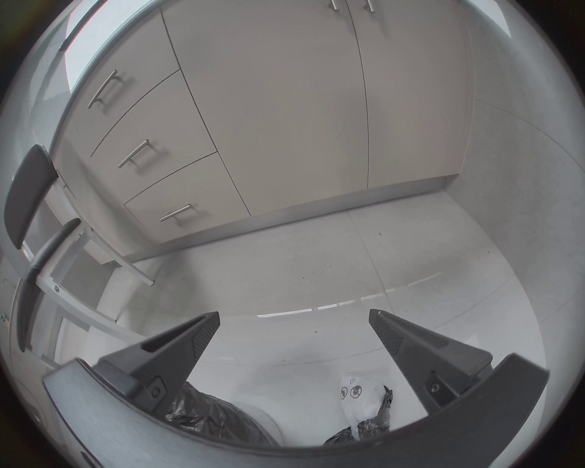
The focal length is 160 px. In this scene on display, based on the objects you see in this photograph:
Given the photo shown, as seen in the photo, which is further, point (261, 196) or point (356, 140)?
point (261, 196)

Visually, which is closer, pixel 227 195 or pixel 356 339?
pixel 356 339

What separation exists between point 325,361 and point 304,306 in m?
0.14

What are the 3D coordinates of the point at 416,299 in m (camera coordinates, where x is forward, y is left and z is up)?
(0.306, -0.305, -0.159)

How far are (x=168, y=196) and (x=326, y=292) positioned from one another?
1.768ft

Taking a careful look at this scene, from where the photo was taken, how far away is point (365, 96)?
0.820ft

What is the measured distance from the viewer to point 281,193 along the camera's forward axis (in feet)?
1.41

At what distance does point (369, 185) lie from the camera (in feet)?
1.37

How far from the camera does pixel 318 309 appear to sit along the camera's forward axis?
362 millimetres

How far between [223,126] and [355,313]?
52.0cm

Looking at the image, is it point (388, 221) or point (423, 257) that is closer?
point (423, 257)

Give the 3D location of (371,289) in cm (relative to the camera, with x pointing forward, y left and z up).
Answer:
(35.9, -20.2, -14.0)

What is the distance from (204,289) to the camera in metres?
0.48

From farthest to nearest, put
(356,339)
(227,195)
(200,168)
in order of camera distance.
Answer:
(227,195), (200,168), (356,339)

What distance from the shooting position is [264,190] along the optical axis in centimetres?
41.9

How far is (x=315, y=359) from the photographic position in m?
0.28

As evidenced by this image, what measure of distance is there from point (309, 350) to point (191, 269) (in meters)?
0.52

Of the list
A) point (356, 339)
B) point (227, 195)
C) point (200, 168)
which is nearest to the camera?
point (356, 339)

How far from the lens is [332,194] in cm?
43.8

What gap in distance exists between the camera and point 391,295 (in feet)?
1.10

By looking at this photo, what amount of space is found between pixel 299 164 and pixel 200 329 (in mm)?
379

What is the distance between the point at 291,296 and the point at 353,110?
1.543ft

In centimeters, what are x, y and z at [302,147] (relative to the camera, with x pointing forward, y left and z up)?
(33.8, -2.5, 19.9)
